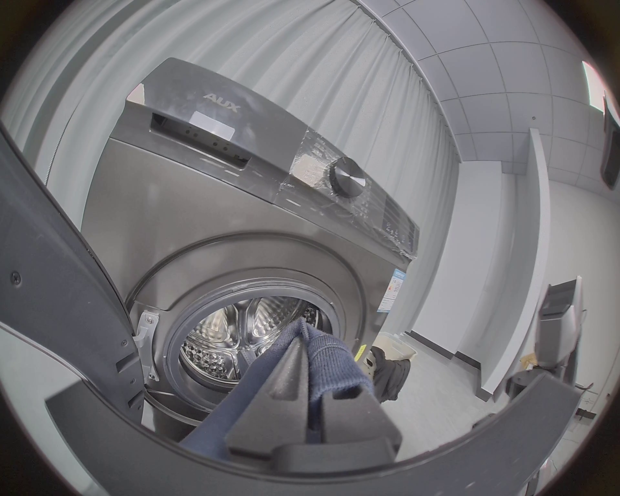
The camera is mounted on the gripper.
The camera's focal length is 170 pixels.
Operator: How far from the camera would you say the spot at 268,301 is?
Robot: About 55.6 centimeters.
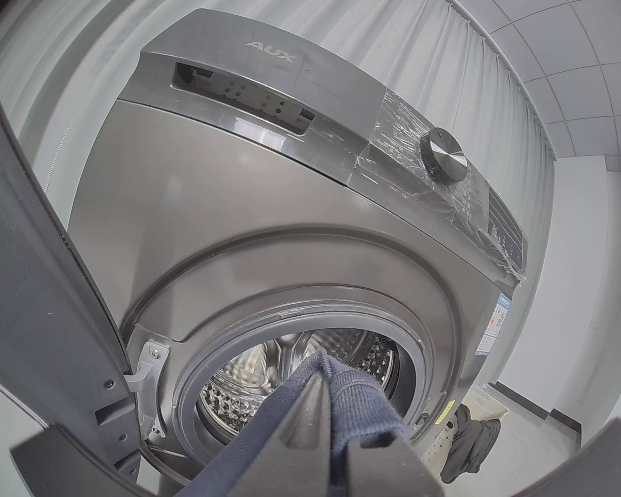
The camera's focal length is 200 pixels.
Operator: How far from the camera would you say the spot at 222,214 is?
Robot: About 14.6 centimeters.
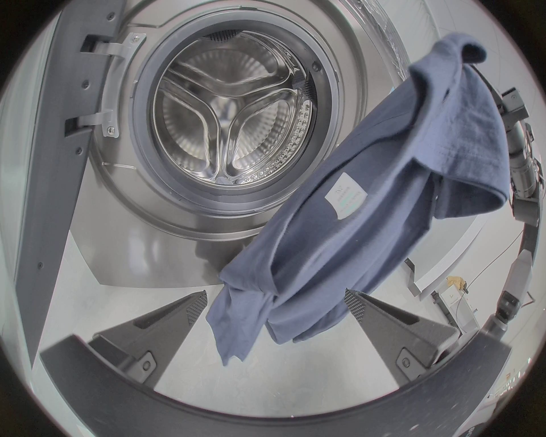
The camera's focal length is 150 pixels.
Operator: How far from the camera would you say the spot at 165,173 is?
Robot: About 18.4 centimeters.
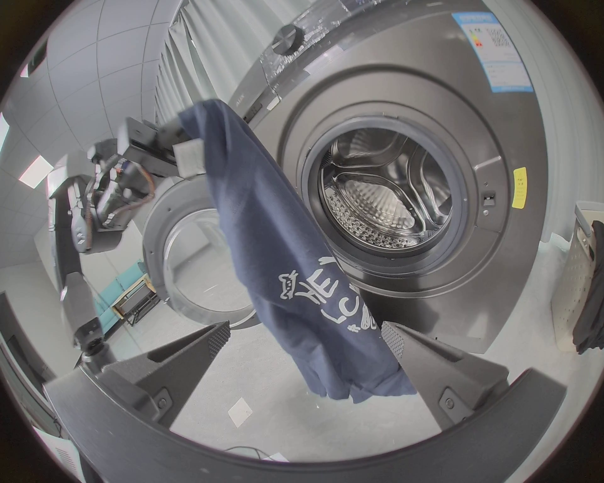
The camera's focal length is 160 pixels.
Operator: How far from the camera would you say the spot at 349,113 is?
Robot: About 21.3 centimeters.
